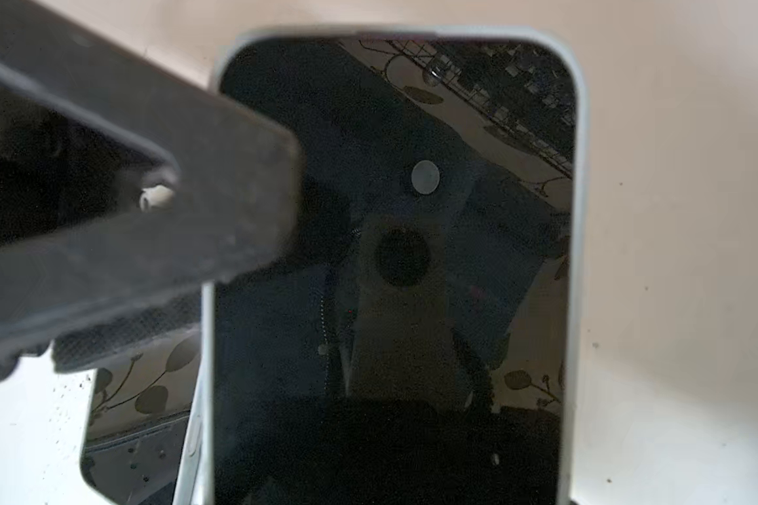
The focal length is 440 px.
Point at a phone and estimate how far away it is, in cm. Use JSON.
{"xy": [384, 464], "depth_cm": 9.0}
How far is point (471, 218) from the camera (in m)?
0.089
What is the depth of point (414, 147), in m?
0.089
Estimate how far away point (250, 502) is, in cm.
9.1
